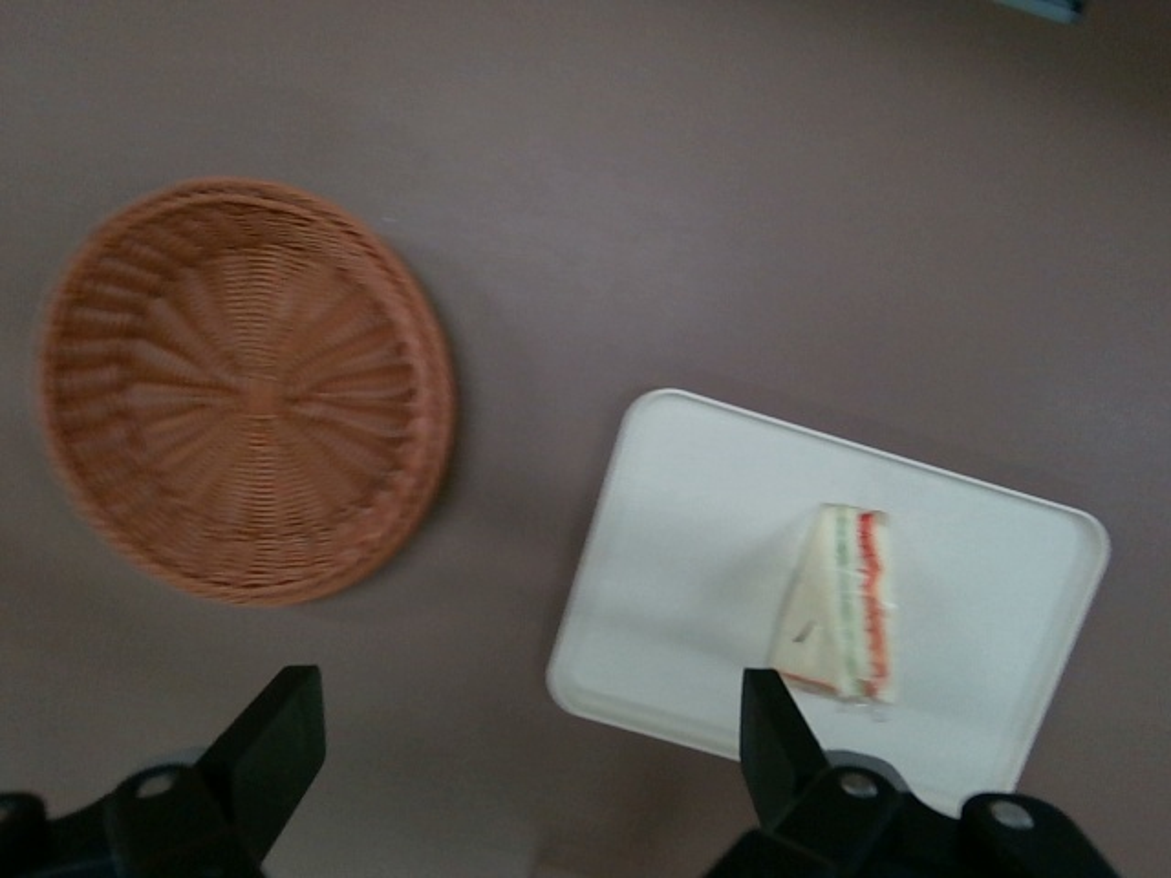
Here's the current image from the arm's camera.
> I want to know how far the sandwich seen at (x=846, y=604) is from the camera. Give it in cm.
Roughly 54.0cm from the viewpoint.
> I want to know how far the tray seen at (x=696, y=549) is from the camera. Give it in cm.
Roughly 54.1cm from the viewpoint.
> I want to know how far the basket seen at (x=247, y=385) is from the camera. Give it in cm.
Roughly 52.2cm from the viewpoint.
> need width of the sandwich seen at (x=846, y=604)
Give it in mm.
Just about 81mm.
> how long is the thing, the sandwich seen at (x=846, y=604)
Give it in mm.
Looks like 152mm.
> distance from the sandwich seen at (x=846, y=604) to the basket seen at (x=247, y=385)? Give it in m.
That's roughly 0.478m.
